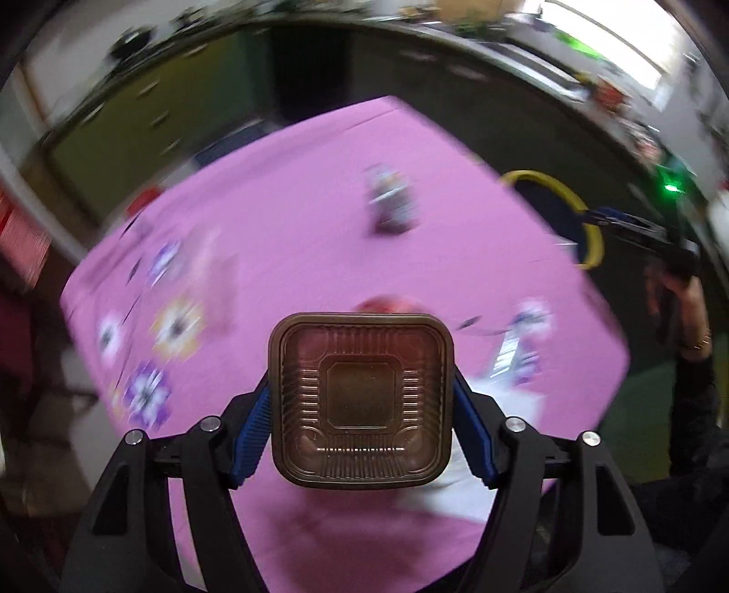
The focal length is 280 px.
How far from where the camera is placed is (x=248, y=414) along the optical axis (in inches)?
3.16

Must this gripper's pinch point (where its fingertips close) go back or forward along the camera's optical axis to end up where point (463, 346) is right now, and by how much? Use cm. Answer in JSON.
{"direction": "forward", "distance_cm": 12.7}

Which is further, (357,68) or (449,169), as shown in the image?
(357,68)

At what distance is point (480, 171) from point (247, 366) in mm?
404

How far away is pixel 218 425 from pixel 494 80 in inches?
35.34

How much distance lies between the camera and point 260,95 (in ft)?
4.42

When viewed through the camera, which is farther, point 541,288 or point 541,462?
point 541,288

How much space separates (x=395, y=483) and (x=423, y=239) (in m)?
0.26

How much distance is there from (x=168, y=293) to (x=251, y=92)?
1.78 meters

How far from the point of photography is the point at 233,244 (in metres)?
0.29

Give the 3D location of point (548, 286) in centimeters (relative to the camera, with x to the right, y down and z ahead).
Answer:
(22.9, -1.6, 29.1)

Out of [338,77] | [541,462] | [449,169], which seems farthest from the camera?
[338,77]

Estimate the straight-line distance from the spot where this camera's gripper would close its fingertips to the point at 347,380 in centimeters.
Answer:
1.8

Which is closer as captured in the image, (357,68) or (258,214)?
(258,214)

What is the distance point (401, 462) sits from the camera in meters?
0.10

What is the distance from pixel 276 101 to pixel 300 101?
0.26 meters

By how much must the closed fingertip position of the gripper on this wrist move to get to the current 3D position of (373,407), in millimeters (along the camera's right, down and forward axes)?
(5, 11, -17)

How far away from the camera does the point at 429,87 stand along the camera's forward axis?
704 mm

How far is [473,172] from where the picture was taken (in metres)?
0.36

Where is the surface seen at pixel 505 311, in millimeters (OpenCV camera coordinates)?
(155, 14, 274)

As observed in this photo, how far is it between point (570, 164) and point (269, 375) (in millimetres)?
867

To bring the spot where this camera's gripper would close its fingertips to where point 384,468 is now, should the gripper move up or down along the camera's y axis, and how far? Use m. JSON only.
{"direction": "down", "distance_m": 0.033}

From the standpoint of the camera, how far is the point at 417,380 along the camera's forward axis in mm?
114

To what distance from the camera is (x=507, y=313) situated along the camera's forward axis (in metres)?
0.27

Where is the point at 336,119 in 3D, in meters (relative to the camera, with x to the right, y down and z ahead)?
(-0.041, -0.280, 0.374)

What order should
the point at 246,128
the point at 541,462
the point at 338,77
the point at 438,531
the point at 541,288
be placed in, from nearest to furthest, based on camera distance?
the point at 541,462
the point at 438,531
the point at 541,288
the point at 338,77
the point at 246,128

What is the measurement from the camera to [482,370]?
0.813ft
